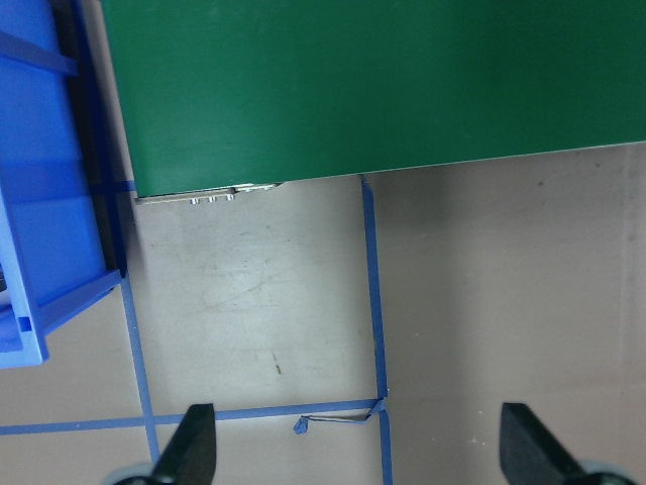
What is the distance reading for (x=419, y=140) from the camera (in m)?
0.355

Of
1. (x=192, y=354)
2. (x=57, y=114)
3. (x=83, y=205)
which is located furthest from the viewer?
(x=192, y=354)

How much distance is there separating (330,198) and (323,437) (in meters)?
0.244

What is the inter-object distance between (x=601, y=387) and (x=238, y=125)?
429mm

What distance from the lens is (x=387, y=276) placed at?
44.8cm

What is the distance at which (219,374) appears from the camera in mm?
468

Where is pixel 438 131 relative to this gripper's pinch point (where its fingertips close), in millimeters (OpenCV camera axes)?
(73, -143, 194)

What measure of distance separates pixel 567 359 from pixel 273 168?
13.53 inches

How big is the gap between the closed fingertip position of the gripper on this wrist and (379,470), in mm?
373

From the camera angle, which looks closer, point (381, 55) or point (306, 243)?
point (381, 55)

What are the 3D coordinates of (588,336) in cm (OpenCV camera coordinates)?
(25.8, 9.1, 45.8)

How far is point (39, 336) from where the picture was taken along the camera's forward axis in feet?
1.044

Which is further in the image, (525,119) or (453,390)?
(453,390)

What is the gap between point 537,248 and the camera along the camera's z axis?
0.442 m

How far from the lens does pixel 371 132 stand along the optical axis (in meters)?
0.355

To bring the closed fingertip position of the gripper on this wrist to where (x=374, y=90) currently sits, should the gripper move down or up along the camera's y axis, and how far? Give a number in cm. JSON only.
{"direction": "up", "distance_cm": 17.3}

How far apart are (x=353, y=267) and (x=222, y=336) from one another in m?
0.146

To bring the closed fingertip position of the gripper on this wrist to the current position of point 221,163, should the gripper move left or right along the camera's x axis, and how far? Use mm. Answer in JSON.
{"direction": "left", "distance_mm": 93}

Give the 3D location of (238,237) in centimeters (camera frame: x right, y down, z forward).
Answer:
(-8.2, -0.6, 44.2)

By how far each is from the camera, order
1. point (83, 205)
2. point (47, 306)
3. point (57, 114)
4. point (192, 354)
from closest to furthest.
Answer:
1. point (47, 306)
2. point (57, 114)
3. point (83, 205)
4. point (192, 354)

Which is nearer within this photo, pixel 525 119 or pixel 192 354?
pixel 525 119

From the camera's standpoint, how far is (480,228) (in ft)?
1.439

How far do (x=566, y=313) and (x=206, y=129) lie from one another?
1.221ft

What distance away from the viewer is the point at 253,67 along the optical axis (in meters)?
0.349

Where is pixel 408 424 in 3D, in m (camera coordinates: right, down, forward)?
(0.084, 0.183, 0.476)

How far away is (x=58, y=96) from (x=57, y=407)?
1.004 ft

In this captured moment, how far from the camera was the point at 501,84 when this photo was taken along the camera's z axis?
34.9 cm
